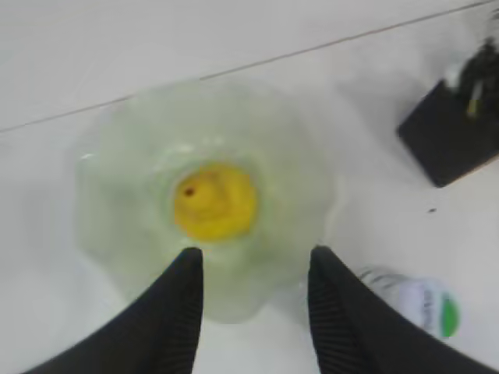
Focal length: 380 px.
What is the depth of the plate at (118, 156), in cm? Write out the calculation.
Physical span ≈ 21.1 cm
Edges: (77, 162), (324, 224)
Span in pixels = √((324 - 77)² + (224 - 162)²) = 255 px
Distance = focal length × physical span / span in pixels = 380 × 21.1 / 255 = 31.4 cm
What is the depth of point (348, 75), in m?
0.42
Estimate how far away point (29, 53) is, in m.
0.41
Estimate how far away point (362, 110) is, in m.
0.41
